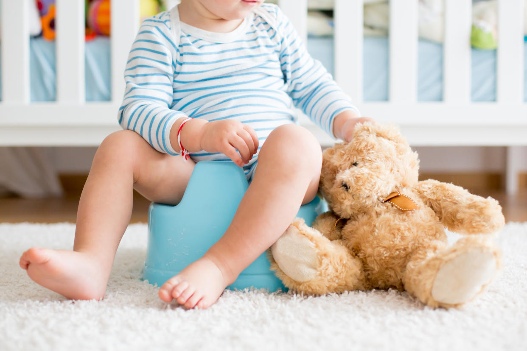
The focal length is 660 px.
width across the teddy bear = 9 inches
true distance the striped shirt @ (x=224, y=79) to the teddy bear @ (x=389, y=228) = 13 inches
